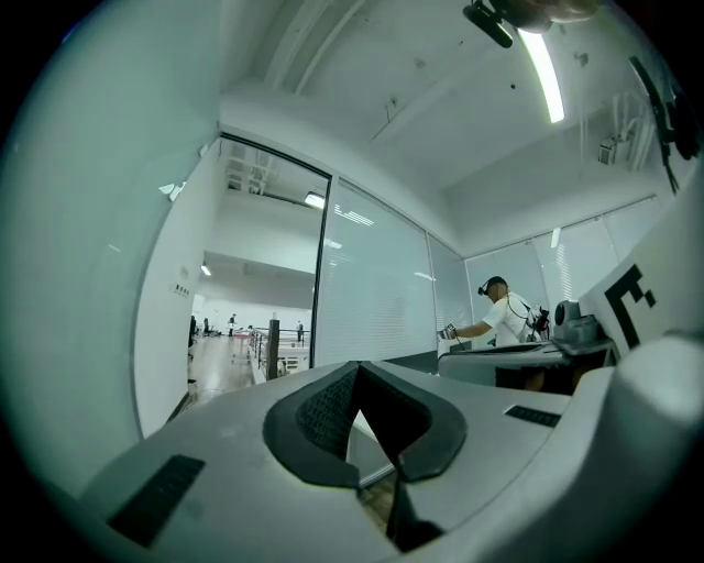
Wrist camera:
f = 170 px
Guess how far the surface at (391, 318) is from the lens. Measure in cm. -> ~123.8 cm.
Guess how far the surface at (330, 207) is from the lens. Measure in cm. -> ~110.1 cm.
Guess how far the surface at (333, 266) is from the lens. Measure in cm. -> ~102.9 cm.
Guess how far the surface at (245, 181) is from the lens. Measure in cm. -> ~209.9 cm.
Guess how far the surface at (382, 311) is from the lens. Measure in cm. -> ~119.8 cm.
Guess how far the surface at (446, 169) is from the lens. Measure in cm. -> ~236.4 cm.
